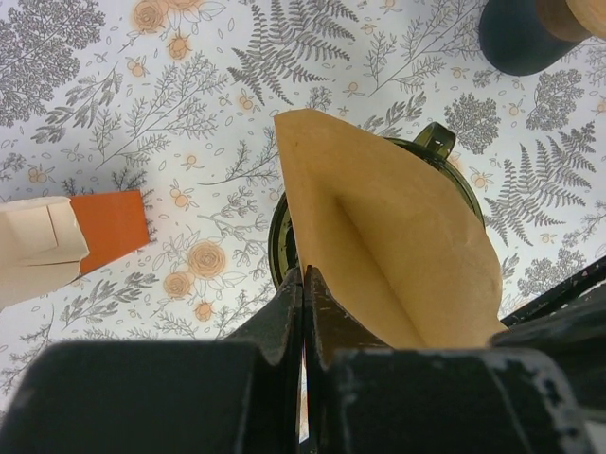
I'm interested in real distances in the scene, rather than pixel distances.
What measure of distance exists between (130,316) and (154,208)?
0.386 feet

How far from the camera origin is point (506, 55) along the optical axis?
0.356 metres

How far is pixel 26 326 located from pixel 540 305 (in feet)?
1.823

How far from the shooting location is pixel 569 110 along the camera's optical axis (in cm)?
38.7

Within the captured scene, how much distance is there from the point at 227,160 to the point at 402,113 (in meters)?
0.184

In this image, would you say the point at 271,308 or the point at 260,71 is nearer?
the point at 271,308

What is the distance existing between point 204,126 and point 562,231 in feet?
1.307

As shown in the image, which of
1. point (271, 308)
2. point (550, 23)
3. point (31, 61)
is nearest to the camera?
point (271, 308)

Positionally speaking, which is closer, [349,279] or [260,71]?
[349,279]

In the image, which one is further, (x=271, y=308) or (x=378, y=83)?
(x=378, y=83)

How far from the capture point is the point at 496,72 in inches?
14.85

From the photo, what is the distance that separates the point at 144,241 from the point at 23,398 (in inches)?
14.16

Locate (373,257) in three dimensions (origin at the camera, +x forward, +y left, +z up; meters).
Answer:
(0.184, -0.032, -0.015)

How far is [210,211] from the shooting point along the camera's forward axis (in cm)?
37.8

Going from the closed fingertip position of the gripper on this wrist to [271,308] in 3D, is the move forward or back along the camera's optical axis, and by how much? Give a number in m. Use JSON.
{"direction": "back", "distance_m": 0.049}

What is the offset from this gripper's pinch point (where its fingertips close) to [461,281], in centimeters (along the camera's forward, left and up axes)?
(1.7, -7.1, -0.4)

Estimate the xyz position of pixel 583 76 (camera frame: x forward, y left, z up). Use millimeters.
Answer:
(383, -287, 159)

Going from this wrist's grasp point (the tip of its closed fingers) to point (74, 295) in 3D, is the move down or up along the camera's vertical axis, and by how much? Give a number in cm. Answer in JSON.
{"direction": "down", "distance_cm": 5.0}

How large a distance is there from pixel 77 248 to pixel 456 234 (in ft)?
0.790

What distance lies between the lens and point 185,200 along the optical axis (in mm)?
375

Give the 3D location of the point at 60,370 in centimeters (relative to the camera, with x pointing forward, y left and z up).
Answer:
(3.2, 2.2, -1.2)

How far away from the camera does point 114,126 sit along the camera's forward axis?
36.1 centimetres

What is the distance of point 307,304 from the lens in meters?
0.104

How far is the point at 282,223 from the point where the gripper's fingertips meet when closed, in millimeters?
36

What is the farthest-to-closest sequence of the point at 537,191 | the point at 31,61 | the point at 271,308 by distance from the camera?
the point at 537,191 > the point at 31,61 > the point at 271,308

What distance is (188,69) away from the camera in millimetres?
358

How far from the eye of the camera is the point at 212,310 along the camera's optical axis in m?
0.392
